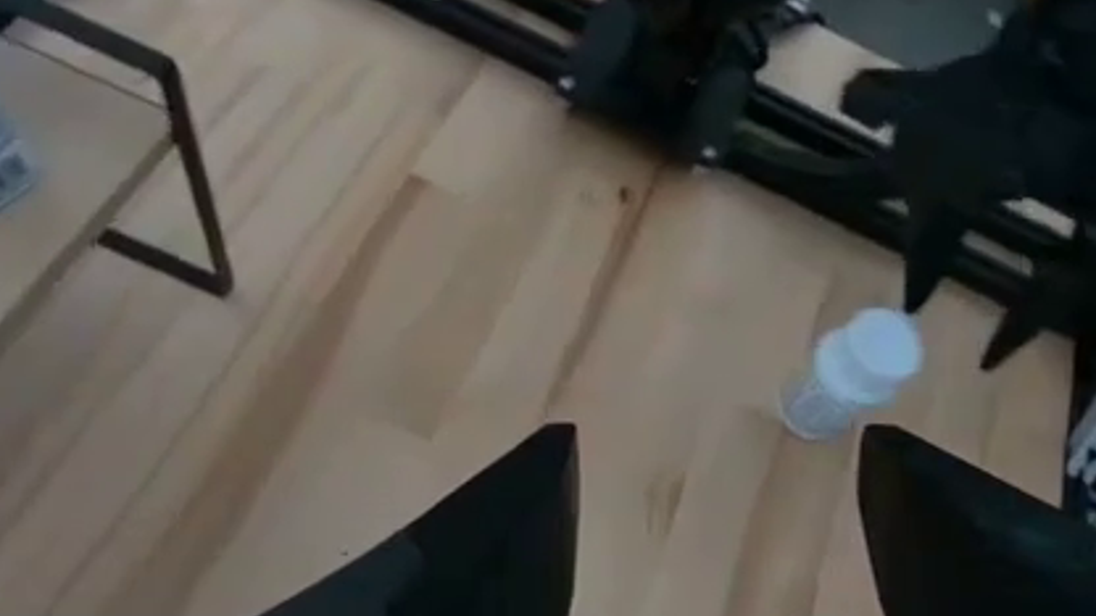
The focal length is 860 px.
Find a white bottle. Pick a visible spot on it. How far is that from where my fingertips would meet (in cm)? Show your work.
Where the fingertips would meet: at (727, 470), depth ≈ 11.0 cm
White bottle: at (868, 354), depth ≈ 45.7 cm
Ahead = object depth - fingertip depth = 45.7 - 11.0 = 34.7 cm
Right of the fingertips ≈ 10.7 cm
Down from the fingertips ≈ -0.2 cm
Straight-line distance = sqrt(ahead^2 + right^2 + down^2) = sqrt(34.7^2 + 10.7^2 + (-0.2)^2) = 36.3 cm
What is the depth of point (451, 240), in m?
0.53
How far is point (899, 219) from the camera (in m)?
0.62
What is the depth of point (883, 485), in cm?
9.7
